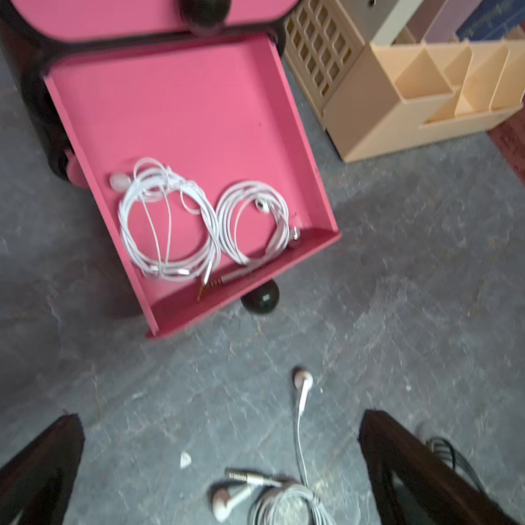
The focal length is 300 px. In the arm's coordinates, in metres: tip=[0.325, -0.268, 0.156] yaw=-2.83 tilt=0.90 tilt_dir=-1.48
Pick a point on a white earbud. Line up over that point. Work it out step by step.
White earbud: pixel (227, 500)
Where the gripper would land: (171, 408)
Offset right in the image ≈ 0.041 m
Offset up in the image ≈ -0.054 m
Image right, in the arm's axes = (cos(yaw), sin(yaw)) = (cos(-2.83), sin(-2.83)) = (-0.952, -0.307)
Image up, in the arm's axes = (-sin(yaw), cos(yaw)) = (0.307, -0.952)
Move = offset right × image right + offset up × image up = 0.041 × (-0.952, -0.307) + (-0.054) × (0.307, -0.952) = (-0.056, 0.039) m
Goal = tip + move = (0.325, -0.268) + (-0.056, 0.039) = (0.269, -0.229) m
Length of the move = √((-0.056)² + 0.039²) = 0.068 m
Lined up to begin with (within 0.02 m)? 0.068 ≥ 0.02, so no
